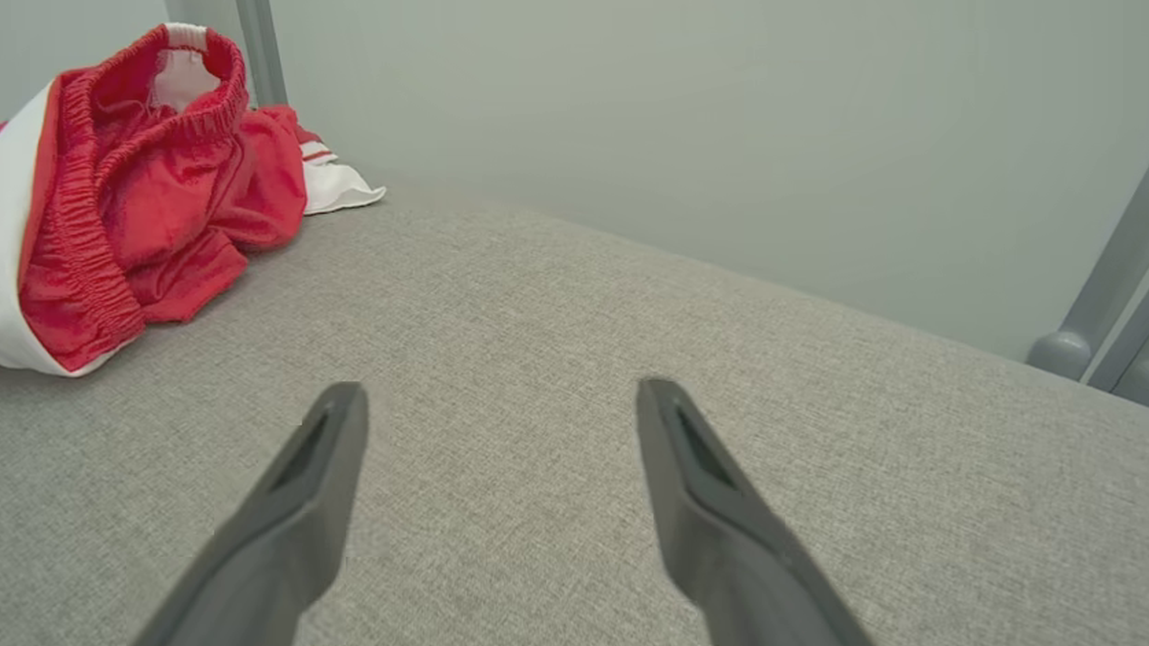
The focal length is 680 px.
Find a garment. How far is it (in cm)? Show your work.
Location: (67, 211)
Opposite edges: (29, 102), (151, 324)
Apparent span = √((151 − 29)² + (324 − 102)²) = 253 px
Physical span ≈ 11.5 cm
Depth = focal length × physical span ÷ apparent span = 680 × 11.5 ÷ 253 = 30.9 cm
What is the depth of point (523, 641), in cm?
19.4
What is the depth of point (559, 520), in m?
0.227
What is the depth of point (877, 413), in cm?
27.3
